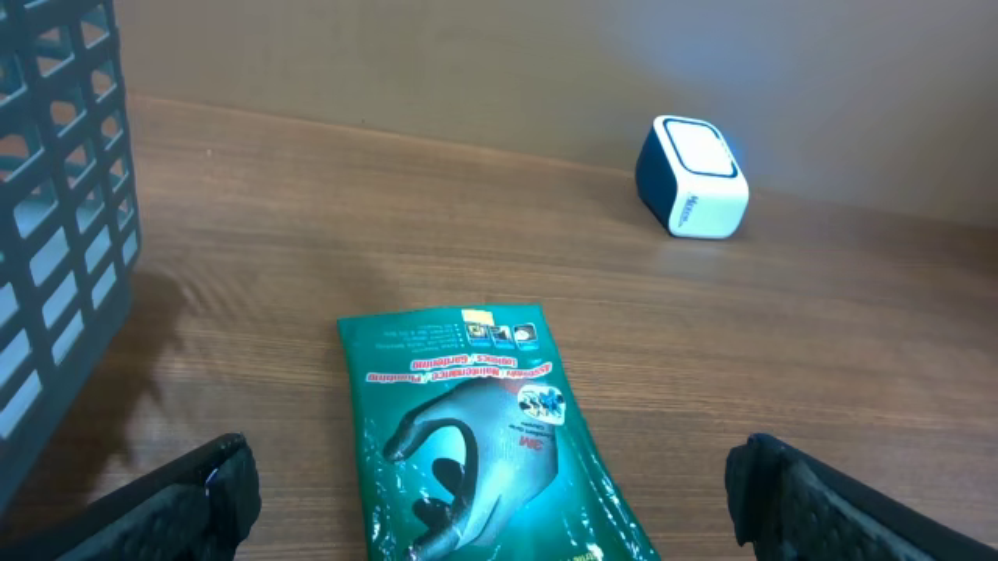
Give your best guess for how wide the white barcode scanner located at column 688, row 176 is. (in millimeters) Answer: 111 mm.
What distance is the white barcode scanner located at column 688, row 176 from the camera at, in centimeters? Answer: 50.7 cm.
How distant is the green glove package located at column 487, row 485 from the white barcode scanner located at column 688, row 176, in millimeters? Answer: 385 mm.
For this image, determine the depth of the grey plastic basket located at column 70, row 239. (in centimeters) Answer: 22.9 cm.
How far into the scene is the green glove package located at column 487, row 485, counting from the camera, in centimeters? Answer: 24.6 cm.
